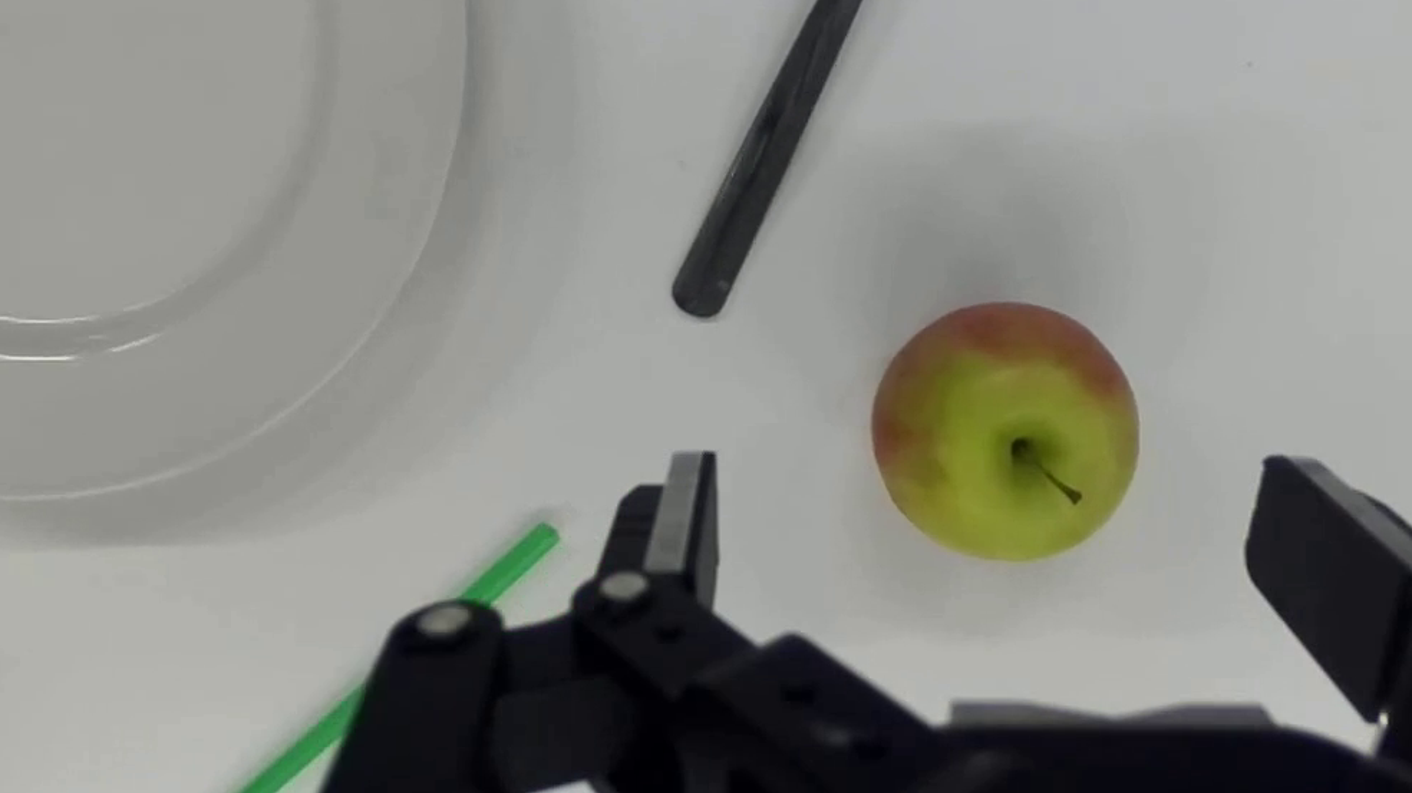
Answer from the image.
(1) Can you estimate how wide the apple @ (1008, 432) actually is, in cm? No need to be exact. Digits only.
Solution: 6
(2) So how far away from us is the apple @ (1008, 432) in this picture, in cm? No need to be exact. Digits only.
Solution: 24
